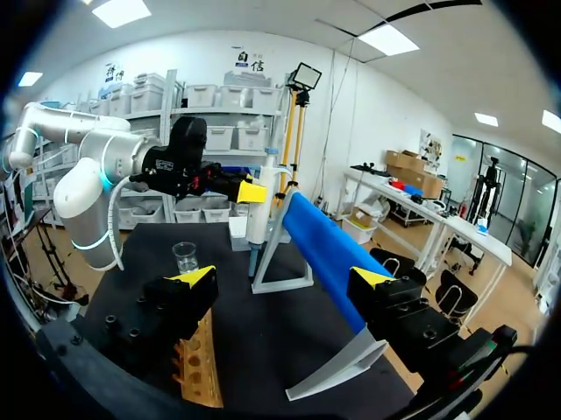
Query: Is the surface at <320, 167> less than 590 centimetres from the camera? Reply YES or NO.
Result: YES
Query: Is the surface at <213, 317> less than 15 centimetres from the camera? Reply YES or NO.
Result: NO
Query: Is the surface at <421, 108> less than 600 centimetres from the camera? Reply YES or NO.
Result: YES
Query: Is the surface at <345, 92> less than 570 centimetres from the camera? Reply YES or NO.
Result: YES
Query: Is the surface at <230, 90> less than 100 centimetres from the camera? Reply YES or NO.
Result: NO
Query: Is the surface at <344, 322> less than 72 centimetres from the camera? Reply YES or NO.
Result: YES
